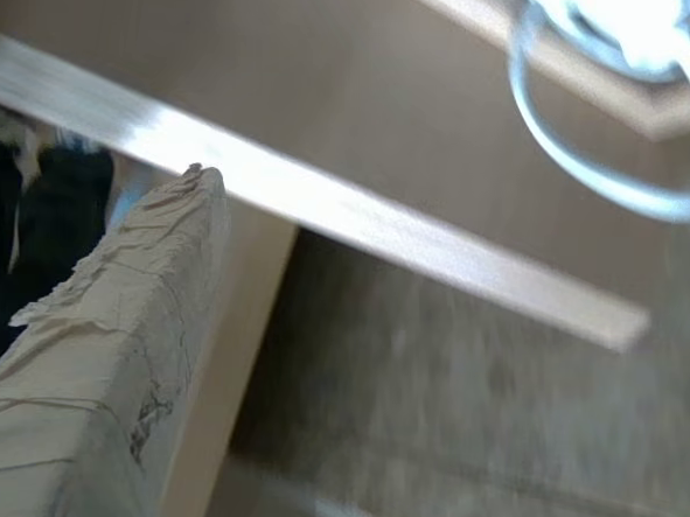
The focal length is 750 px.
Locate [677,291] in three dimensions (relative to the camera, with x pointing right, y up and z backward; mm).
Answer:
(183, -18, -392)

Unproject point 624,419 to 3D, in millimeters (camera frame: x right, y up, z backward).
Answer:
(154, -89, -398)

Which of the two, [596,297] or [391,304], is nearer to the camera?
[596,297]

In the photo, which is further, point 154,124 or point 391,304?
point 391,304

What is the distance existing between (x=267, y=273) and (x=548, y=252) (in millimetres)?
490

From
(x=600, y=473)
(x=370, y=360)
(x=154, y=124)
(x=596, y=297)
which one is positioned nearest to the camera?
(x=154, y=124)

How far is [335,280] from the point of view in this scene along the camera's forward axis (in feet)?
2.855

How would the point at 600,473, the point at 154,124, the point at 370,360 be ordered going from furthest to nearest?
the point at 370,360
the point at 600,473
the point at 154,124

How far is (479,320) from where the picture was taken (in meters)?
0.567

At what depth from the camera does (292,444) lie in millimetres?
815

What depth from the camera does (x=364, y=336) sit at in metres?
0.750

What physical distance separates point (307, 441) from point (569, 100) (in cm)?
56.7

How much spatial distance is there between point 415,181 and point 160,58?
92mm

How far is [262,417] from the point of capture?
93.3cm

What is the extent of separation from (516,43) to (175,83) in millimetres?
125

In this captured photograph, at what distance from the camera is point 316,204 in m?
0.263

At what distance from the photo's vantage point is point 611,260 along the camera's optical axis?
0.292 meters

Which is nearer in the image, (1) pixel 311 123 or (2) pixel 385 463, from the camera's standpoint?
(1) pixel 311 123

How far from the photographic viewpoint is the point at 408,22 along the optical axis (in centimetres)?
27.0

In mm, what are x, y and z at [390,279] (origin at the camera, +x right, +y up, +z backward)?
(47, -21, -741)

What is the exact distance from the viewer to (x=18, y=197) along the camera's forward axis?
6.117 feet

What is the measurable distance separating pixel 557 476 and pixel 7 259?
1676 millimetres

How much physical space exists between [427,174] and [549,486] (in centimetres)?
25.1
